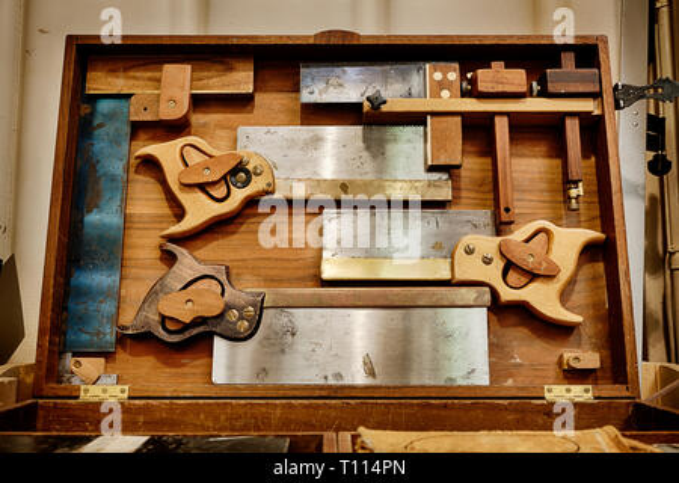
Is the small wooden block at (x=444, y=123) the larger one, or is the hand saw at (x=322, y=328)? I'd go with the hand saw.
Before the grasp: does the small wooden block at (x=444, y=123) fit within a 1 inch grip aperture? no
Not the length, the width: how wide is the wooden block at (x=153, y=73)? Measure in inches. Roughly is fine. Just about 2 inches.
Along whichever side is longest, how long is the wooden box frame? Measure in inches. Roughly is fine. I'd say 28 inches.
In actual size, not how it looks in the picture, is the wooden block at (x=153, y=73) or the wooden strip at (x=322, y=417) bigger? That's the wooden strip.
